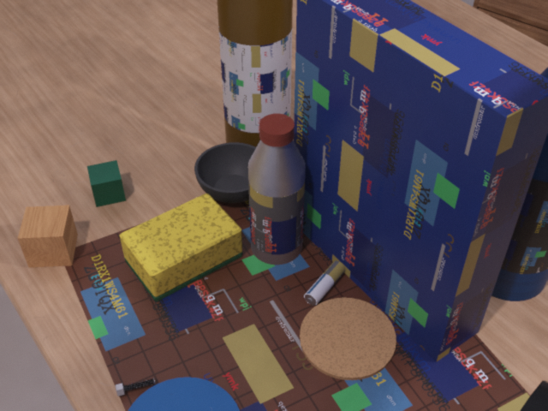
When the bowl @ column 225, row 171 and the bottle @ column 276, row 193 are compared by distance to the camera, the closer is the bottle.
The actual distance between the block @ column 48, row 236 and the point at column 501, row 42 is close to 671 mm.
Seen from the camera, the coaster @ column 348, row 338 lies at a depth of 624 mm.
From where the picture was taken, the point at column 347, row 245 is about 655 mm away.
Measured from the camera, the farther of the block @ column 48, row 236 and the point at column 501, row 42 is the point at column 501, row 42.
